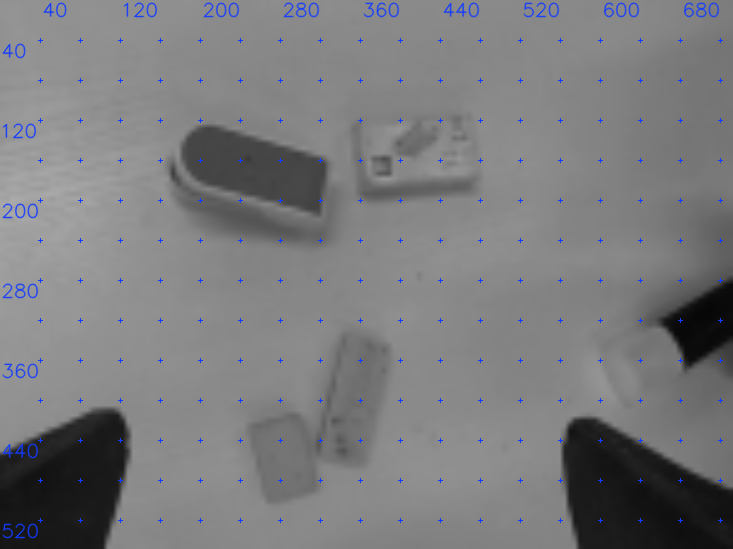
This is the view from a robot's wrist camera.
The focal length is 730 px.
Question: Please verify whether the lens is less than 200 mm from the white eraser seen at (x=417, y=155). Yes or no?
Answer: No

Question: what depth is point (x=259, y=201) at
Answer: Around 283 mm

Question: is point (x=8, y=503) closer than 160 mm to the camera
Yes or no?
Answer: Yes

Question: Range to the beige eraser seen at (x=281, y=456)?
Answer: Around 293 mm

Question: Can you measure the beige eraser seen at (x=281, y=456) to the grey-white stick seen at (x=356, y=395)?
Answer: Around 40 mm

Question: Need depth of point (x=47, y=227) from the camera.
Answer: Around 295 mm

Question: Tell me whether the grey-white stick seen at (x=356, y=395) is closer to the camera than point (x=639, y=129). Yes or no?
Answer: Yes

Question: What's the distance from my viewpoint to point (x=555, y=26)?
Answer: Around 367 mm

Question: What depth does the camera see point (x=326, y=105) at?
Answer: Around 332 mm

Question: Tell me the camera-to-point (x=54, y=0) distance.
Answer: Around 309 mm

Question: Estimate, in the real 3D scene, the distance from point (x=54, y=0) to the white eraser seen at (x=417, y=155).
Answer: Around 163 mm

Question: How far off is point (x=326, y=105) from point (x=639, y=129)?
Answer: Around 159 mm

